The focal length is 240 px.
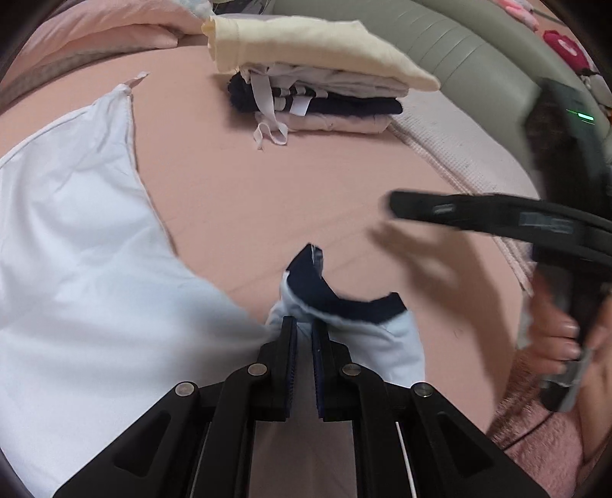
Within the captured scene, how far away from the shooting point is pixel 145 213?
0.109 meters

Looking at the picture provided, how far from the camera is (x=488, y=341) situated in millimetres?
170

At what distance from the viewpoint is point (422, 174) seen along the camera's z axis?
0.269m

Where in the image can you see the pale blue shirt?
(84,245)

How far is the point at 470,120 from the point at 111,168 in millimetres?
687

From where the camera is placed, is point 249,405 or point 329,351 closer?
point 249,405

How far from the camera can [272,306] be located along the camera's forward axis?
0.395ft

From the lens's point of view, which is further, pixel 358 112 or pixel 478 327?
pixel 358 112

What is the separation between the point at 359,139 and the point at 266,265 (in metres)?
0.208

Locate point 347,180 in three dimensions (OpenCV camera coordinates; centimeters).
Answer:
(3.8, -7.1, 19.9)

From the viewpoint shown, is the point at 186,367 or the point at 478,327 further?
the point at 478,327

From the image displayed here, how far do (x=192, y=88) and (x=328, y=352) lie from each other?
30.7 centimetres

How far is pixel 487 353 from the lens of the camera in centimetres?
16.3

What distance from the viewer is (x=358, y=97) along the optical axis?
8.43 inches

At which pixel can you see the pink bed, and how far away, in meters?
(268, 192), 0.160 meters

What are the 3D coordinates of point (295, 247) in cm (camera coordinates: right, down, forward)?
(-0.5, -0.8, 14.5)

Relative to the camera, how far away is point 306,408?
102 mm

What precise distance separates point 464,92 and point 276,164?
0.670 meters

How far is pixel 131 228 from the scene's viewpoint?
10.1 cm
